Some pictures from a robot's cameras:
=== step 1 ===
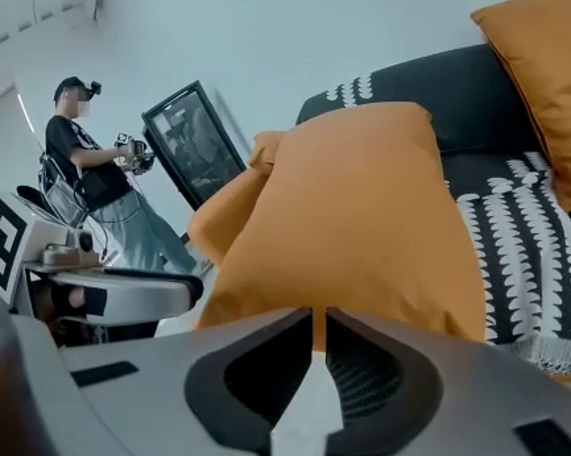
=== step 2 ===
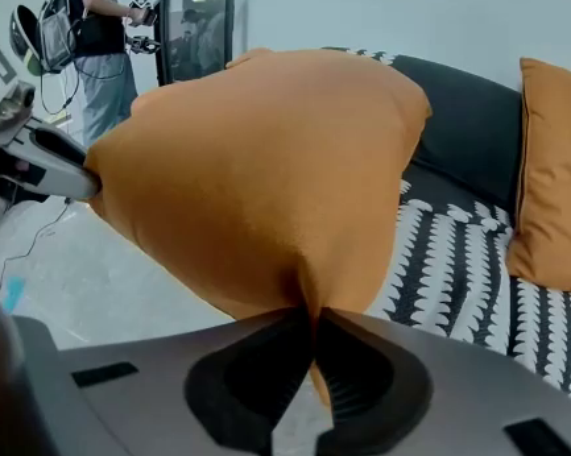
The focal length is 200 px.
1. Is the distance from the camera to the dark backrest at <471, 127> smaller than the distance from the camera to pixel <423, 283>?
no
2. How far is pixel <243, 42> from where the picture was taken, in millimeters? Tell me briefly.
Roughly 859mm from the viewpoint.
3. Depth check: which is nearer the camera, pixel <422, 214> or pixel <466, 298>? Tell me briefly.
Pixel <466, 298>, I think.
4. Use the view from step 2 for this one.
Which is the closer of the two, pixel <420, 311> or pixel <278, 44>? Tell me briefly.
Pixel <420, 311>.
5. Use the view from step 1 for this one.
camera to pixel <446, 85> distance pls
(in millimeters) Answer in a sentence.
That's 360mm.
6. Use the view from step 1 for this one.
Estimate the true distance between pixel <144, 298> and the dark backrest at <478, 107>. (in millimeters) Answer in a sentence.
They're about 740mm apart.
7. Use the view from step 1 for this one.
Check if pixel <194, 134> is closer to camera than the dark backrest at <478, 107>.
no
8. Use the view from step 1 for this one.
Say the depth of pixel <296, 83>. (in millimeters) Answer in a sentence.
It's roughly 719mm from the lens.
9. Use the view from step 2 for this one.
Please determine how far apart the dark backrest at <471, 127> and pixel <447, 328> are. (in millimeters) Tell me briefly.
517mm
